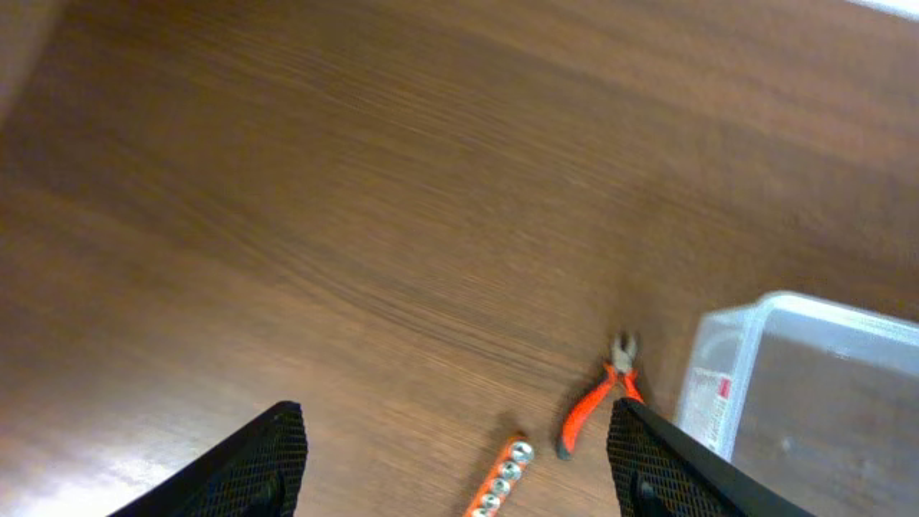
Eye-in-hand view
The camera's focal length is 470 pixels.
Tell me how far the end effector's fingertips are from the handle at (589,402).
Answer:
303 mm
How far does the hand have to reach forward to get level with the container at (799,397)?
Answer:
215 mm
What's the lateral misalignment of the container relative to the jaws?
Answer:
272 mm to the right
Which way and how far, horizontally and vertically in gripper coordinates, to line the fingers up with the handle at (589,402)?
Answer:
102 mm to the right, 193 mm down
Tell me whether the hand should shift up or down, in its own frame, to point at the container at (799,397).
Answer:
down
